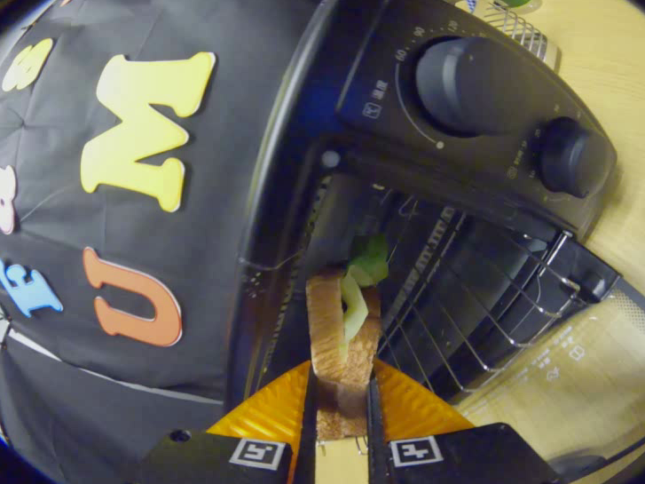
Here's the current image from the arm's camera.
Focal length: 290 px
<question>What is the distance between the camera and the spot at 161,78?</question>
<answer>Depth: 37.0 centimeters.</answer>
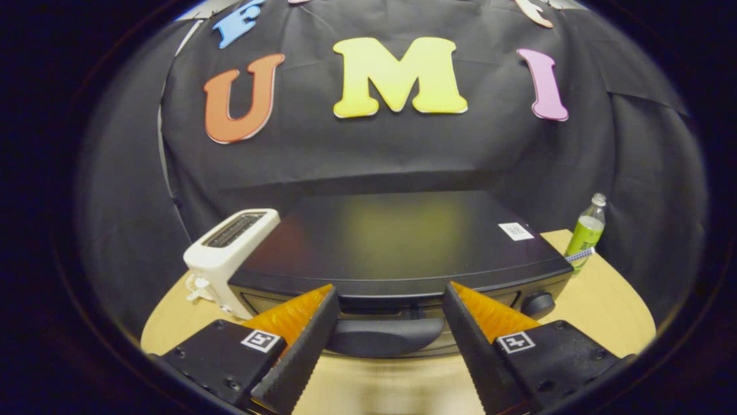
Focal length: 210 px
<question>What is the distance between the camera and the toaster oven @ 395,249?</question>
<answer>Depth: 18.7 centimeters.</answer>
